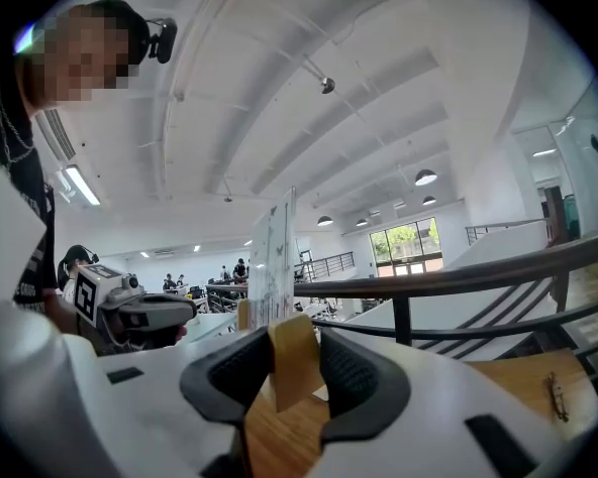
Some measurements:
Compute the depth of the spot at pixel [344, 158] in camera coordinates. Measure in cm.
416

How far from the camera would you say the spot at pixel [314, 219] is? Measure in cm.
635

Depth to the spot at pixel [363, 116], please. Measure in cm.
264

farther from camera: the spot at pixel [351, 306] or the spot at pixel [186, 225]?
spot at pixel [351, 306]

